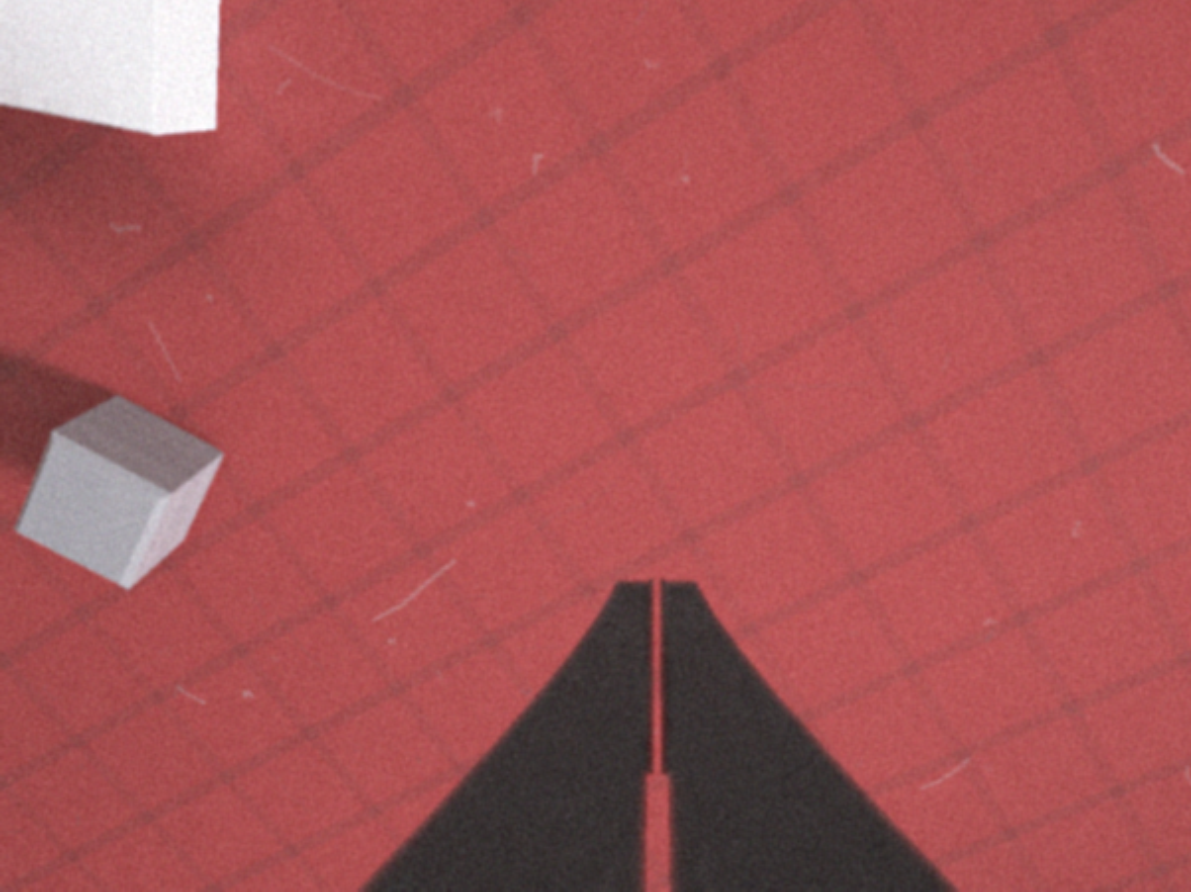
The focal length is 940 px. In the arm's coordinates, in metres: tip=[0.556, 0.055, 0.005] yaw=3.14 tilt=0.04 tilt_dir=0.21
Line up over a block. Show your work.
Block: pixel (117, 489)
Going straight down, the gripper lands at: (667, 441)
Error right in the image ≈ -0.098 m
Error up in the image ≈ -0.001 m
Image right, in the arm's axes = (cos(yaw), sin(yaw)) = (cos(3.14), sin(3.14)) = (-1.000, 0.002)
Image up, in the arm's axes = (-sin(yaw), cos(yaw)) = (-0.002, -1.000)
Move = error right × image right + error up × image up = -0.098 × (-1.000, 0.002) + (-0.001) × (-0.002, -1.000) = (0.098, 0.001) m
Goal = tip + move = (0.556, 0.055) + (0.098, 0.001) = (0.654, 0.056) m
Length of the move = √(0.098² + 0.001²) = 0.098 m
Lined up before moving (within 0.02 m)? 0.098 ≥ 0.02, so no
